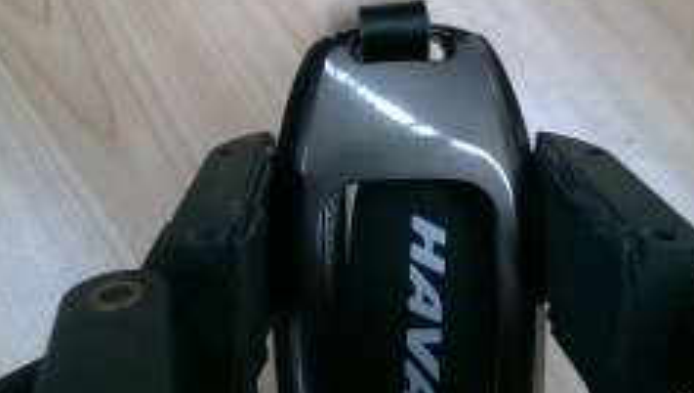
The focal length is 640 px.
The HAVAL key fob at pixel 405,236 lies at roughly 83 millimetres from the camera.
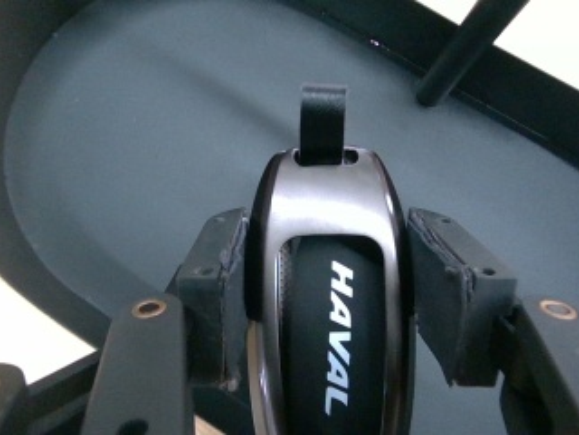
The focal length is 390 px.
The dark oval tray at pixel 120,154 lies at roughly 158 millimetres from the camera.
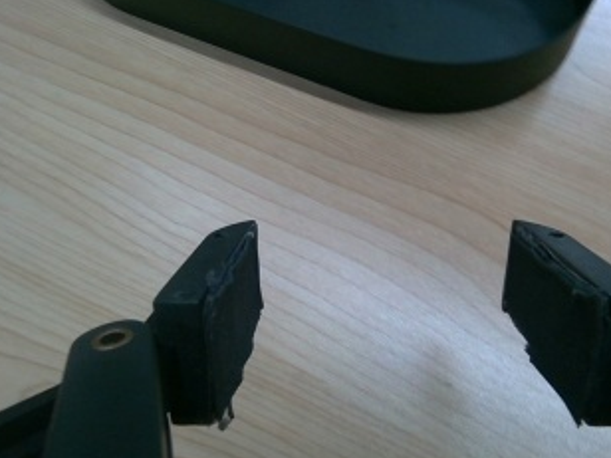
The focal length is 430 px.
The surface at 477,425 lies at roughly 133 millimetres from the camera.
